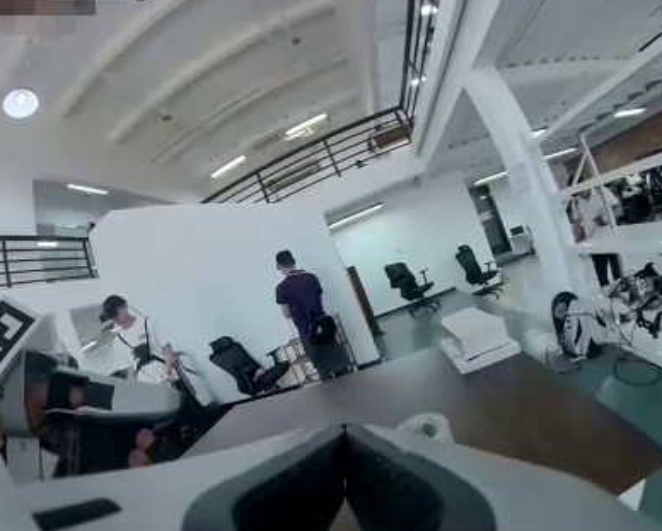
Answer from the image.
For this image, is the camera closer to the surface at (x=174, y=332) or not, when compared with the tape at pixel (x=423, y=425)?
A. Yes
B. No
B
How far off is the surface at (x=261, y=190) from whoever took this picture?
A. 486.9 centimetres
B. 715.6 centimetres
A
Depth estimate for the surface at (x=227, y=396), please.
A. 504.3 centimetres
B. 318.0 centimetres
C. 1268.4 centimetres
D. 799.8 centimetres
B
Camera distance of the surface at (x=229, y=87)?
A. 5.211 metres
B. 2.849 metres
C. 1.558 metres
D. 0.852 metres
A
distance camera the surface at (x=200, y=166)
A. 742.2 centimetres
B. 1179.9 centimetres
A
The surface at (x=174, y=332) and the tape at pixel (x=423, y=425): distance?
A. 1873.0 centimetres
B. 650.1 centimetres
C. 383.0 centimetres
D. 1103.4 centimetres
C
